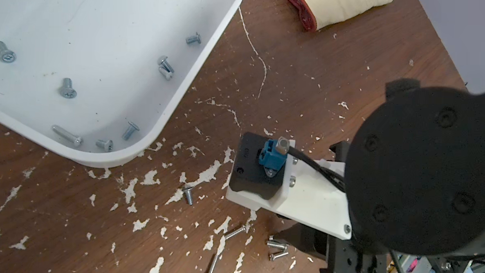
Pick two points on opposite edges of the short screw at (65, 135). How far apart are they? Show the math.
True size: about 2.6 cm
Edge pixels: (52, 129), (81, 143)
Size in the image = sqrt((81 - 52)^2 + (143 - 129)^2) = 32 px
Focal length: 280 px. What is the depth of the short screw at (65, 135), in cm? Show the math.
Distance from the camera = focal length * true size / size in the image = 280 * 2.6 / 32 = 22.8 cm
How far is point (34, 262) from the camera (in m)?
0.21
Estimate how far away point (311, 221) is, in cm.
17.7
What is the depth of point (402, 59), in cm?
47.7
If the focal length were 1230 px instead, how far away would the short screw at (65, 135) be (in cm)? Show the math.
Distance from the camera = focal length * true size / size in the image = 1230 * 2.6 / 32 = 99.9 cm
